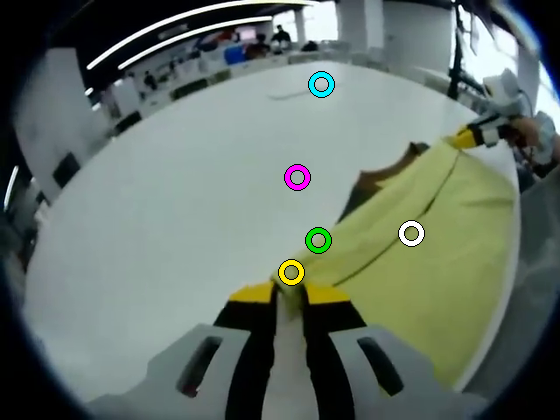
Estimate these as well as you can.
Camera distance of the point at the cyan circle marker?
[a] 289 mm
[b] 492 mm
[b] 492 mm
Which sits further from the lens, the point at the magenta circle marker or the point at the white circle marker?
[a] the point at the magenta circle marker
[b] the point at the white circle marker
[a] the point at the magenta circle marker
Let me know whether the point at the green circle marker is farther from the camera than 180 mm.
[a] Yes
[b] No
[b] No
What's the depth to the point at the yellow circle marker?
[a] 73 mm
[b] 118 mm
[b] 118 mm
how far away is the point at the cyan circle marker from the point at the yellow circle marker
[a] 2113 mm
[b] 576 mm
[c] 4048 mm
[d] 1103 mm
[b] 576 mm
